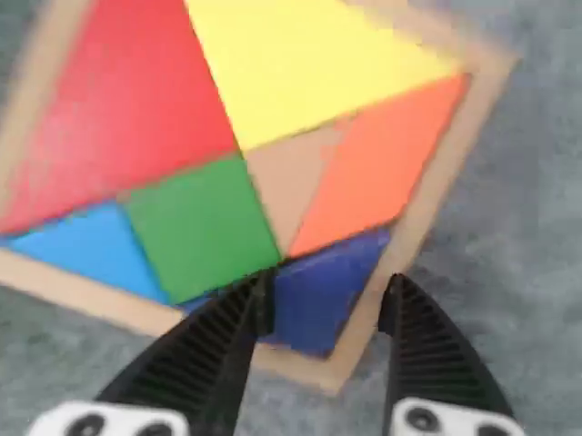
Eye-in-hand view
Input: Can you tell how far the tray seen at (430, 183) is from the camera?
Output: around 130 mm
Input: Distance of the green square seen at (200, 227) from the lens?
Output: around 121 mm
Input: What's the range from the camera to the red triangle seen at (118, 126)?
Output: around 115 mm
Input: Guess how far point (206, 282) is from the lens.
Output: around 125 mm
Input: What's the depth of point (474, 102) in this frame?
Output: around 126 mm
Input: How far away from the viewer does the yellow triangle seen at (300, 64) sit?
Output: around 119 mm
